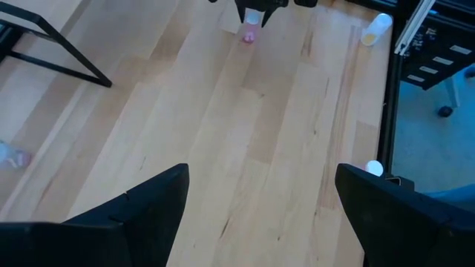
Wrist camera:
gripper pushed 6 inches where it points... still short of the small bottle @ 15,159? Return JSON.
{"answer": true}

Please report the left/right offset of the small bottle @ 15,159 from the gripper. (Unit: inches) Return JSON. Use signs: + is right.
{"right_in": -14.0}

